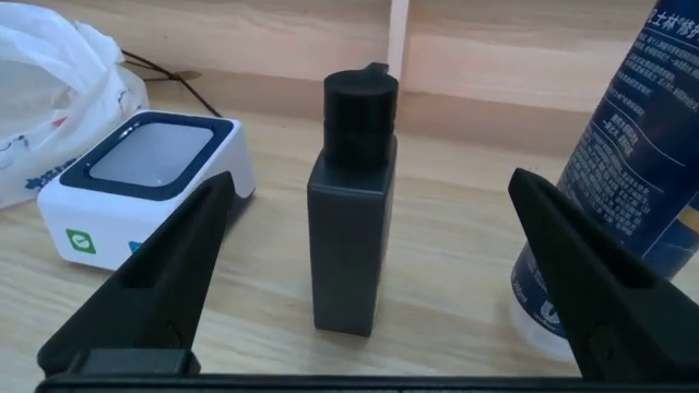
pixel [367, 15] depth estimate = 47.7 centimetres
farther from viewpoint pixel [427, 365] vs pixel [345, 205] = Pixel [427, 365]
which farther pixel [44, 257] or pixel [101, 246] = Pixel [44, 257]
camera proximity pixel [514, 345] vs pixel [409, 171] = Pixel [514, 345]
